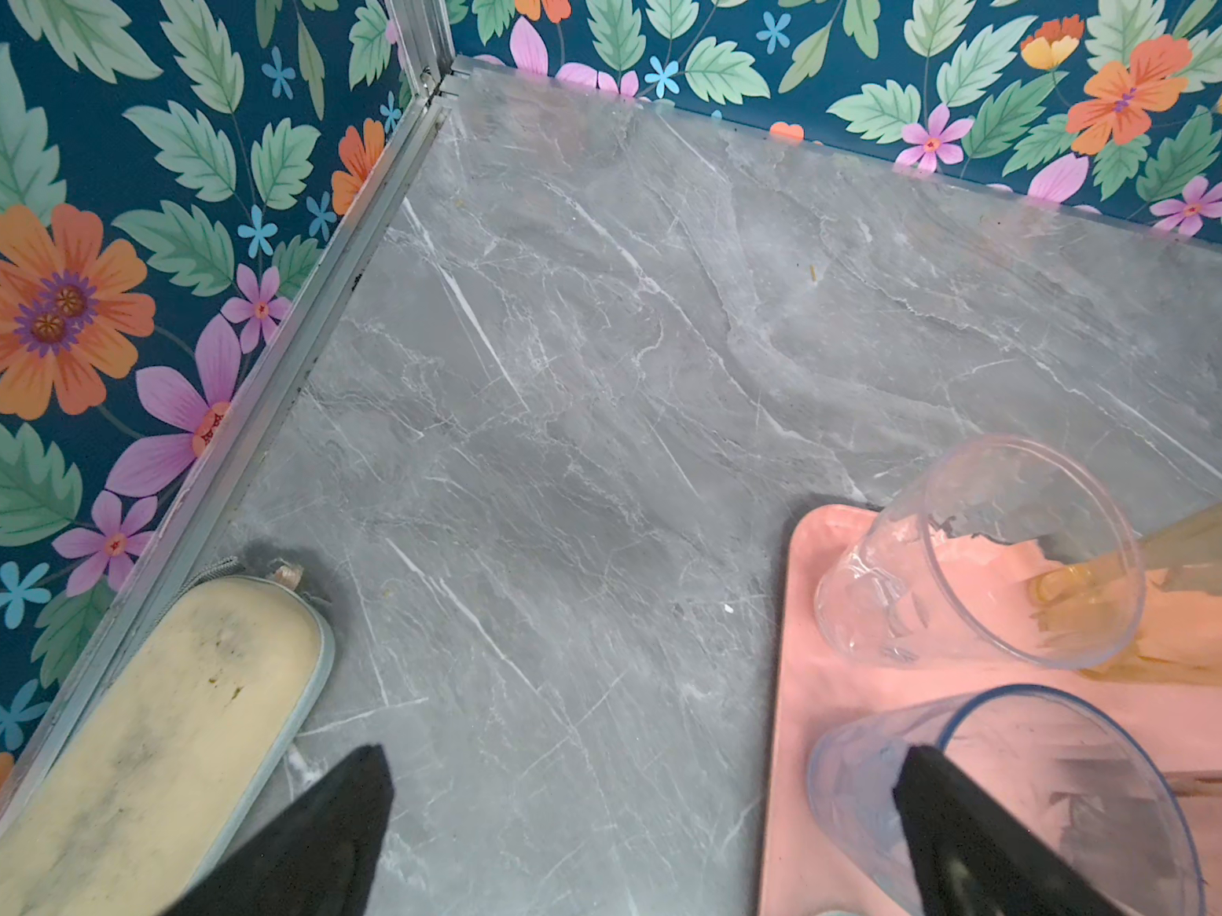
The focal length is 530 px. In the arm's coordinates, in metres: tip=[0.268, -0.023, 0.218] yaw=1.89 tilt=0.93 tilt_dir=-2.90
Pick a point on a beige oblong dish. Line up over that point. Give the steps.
Beige oblong dish: pixel (132, 816)
Going straight down, the gripper lands at: (616, 760)
Error right in the image ≈ -0.199 m
Error up in the image ≈ -0.019 m
Image right, in the arm's axes = (cos(yaw), sin(yaw)) = (cos(1.89), sin(1.89)) = (-0.314, 0.949)
Image up, in the arm's axes = (-sin(yaw), cos(yaw)) = (-0.949, -0.314)
Move = error right × image right + error up × image up = -0.199 × (-0.314, 0.949) + (-0.019) × (-0.949, -0.314) = (0.081, -0.183) m
New position = tip + move = (0.268, -0.023) + (0.081, -0.183) = (0.349, -0.206) m
Distance to move = √(0.081² + (-0.183)²) = 0.200 m
Already lined up (within 0.02 m)? 0.200 ≥ 0.02, so no
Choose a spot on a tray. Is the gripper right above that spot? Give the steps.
Tray: pixel (1201, 728)
Going straight down, the gripper lands at: (616, 760)
Error right in the image ≈ 0.349 m
Error up in the image ≈ 0.015 m
Image right, in the arm's axes = (cos(yaw), sin(yaw)) = (cos(1.89), sin(1.89)) = (-0.314, 0.949)
Image up, in the arm's axes = (-sin(yaw), cos(yaw)) = (-0.949, -0.314)
Move = error right × image right + error up × image up = 0.349 × (-0.314, 0.949) + 0.015 × (-0.949, -0.314) = (-0.124, 0.326) m
New position = tip + move = (0.268, -0.023) + (-0.124, 0.326) = (0.144, 0.303) m
Distance to move = √((-0.124)² + 0.326²) = 0.349 m
Lined up (within 0.02 m)? 0.349 ≥ 0.02, so no
